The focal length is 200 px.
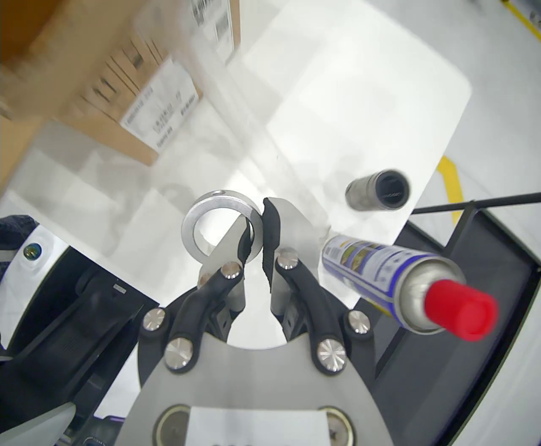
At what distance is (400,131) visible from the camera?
31.6 centimetres

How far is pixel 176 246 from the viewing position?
0.969ft

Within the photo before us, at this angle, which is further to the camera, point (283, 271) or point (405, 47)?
point (405, 47)

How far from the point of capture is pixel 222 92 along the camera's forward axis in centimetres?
30.1

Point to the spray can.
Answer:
(381, 270)

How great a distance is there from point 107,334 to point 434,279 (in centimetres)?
78.6

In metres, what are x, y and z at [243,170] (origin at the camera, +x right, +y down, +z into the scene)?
(-0.033, -0.063, 0.301)

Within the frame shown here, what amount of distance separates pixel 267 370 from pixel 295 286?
31 millimetres

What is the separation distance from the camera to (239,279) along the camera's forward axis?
0.272 feet

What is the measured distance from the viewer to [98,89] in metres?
0.15

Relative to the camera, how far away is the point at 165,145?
0.29 meters

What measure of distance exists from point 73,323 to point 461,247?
3.715ft

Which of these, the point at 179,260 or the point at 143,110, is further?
the point at 179,260

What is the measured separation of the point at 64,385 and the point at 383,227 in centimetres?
80.4

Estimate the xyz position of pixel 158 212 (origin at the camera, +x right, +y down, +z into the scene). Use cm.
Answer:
(-15.7, -0.1, 29.4)

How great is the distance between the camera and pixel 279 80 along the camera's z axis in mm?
306

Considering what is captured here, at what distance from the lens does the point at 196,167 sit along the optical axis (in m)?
0.30

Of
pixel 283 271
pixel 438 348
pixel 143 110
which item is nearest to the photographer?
pixel 283 271
